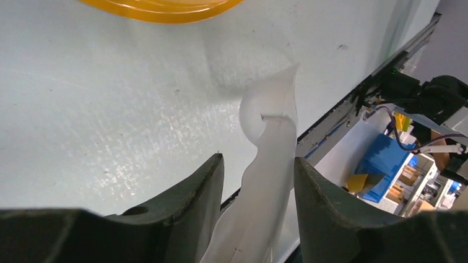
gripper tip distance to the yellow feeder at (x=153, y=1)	3.8 inches.
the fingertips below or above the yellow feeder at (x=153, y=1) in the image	Below.
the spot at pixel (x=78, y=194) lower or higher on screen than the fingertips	Lower.
